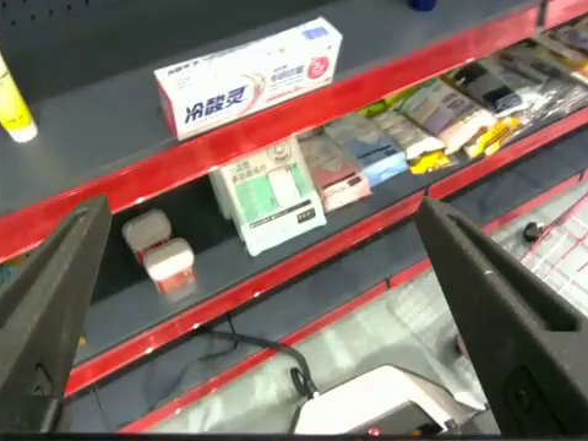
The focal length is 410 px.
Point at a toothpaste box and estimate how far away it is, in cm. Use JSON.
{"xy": [250, 77], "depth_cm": 38.4}
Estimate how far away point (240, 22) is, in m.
0.53
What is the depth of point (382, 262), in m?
1.23
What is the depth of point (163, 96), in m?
0.39
